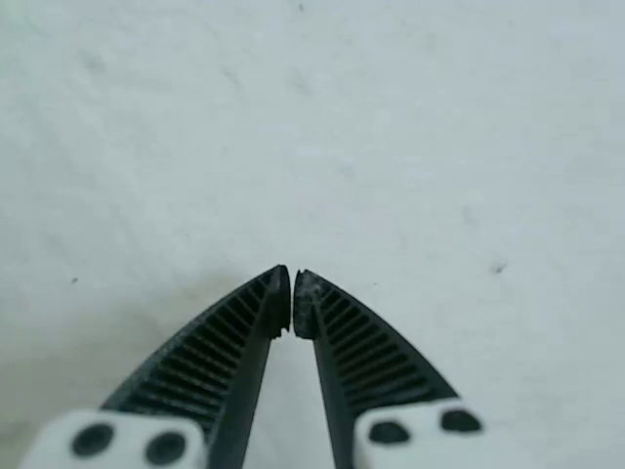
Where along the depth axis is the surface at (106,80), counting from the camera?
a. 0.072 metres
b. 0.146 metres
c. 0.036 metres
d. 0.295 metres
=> b
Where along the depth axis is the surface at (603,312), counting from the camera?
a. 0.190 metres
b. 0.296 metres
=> a
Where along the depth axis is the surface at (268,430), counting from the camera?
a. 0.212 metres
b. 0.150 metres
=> b
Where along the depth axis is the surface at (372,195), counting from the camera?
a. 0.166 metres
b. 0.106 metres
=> a
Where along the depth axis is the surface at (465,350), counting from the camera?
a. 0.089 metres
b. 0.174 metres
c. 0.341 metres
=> b
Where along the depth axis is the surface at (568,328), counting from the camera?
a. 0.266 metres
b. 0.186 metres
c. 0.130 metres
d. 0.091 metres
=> b
